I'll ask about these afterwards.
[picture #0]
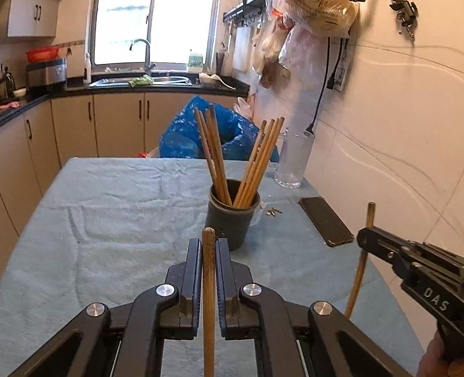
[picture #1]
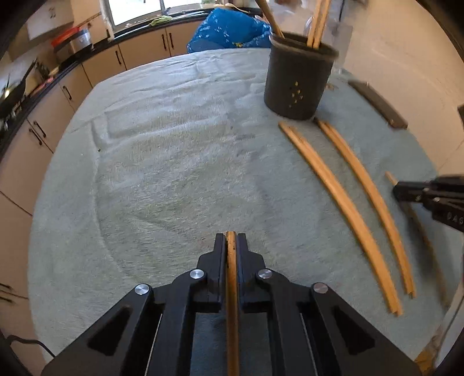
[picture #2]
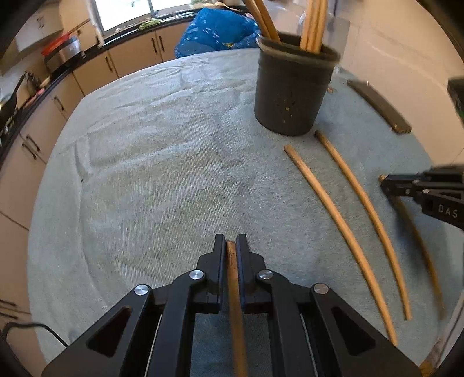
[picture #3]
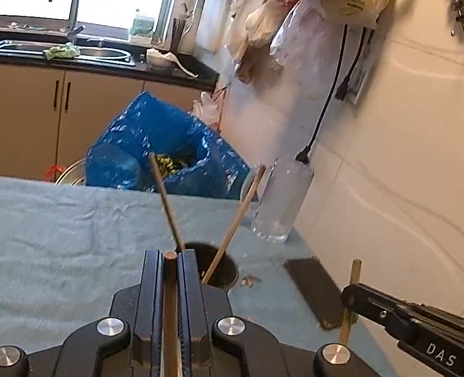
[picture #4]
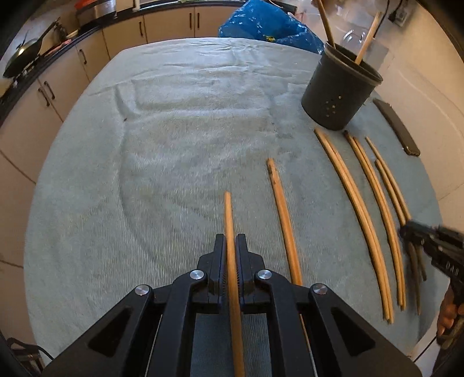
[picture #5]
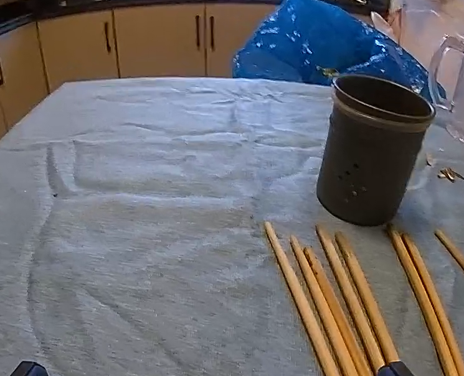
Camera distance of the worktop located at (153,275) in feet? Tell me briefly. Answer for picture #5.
0.8 ft, roughly.
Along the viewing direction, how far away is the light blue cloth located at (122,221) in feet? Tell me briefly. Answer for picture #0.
Estimated at 1.3 ft.
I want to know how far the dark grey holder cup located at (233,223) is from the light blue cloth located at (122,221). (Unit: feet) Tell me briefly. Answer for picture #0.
~0.7 ft
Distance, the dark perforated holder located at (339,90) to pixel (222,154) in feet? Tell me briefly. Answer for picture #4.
Approximately 0.5 ft.
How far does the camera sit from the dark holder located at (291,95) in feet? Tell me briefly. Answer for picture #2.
Close to 0.5 ft.
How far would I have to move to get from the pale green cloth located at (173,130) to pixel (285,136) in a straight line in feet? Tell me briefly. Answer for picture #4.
Around 0.4 ft.
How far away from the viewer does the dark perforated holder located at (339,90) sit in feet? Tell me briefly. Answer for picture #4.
Maybe 0.5 ft.
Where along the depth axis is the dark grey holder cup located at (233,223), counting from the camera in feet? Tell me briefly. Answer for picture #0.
Roughly 1.1 ft from the viewpoint.
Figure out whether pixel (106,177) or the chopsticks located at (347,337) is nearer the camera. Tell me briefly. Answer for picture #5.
Pretty sure it's the chopsticks located at (347,337).
